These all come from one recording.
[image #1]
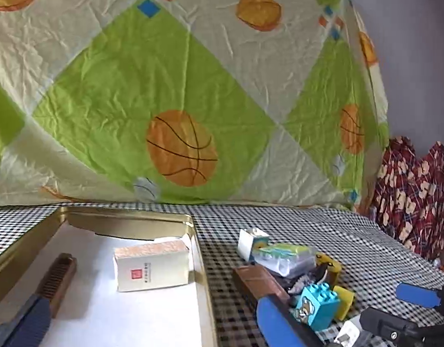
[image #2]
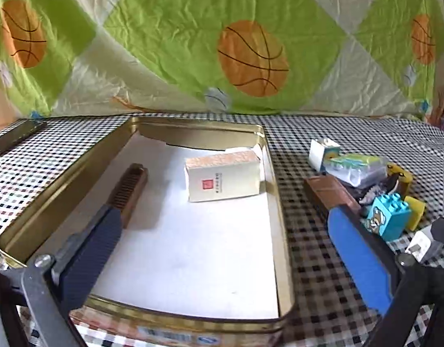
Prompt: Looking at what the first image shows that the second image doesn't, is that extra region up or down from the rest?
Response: up

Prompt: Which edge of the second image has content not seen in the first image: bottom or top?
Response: bottom

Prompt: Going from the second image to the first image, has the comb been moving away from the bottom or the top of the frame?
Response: the top

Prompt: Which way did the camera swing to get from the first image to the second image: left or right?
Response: left

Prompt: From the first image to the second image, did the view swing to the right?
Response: no

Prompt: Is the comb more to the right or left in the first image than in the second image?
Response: left

